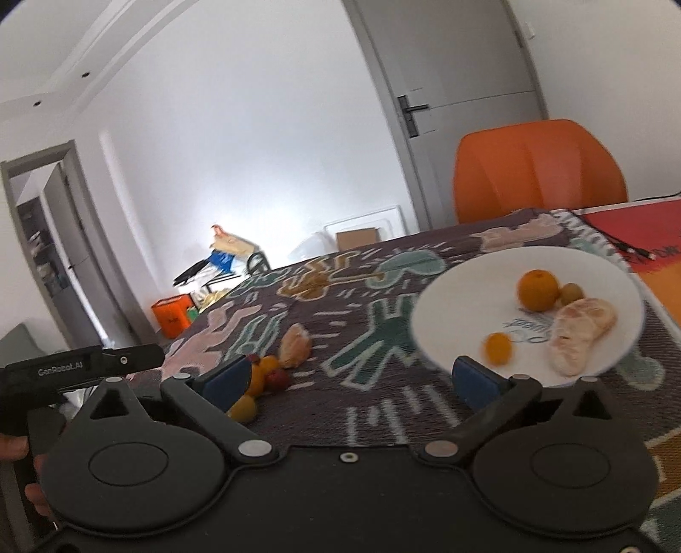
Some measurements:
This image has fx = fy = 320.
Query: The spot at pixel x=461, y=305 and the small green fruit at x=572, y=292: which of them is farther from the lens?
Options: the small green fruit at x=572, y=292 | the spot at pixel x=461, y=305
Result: the spot at pixel x=461, y=305
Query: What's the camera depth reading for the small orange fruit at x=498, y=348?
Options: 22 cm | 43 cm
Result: 22 cm
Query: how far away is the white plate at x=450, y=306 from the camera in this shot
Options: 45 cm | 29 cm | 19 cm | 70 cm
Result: 29 cm
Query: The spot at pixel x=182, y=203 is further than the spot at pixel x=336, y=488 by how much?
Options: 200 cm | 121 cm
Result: 200 cm
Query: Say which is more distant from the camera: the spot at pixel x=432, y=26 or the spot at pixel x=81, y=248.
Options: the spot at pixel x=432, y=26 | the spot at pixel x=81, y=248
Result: the spot at pixel x=81, y=248
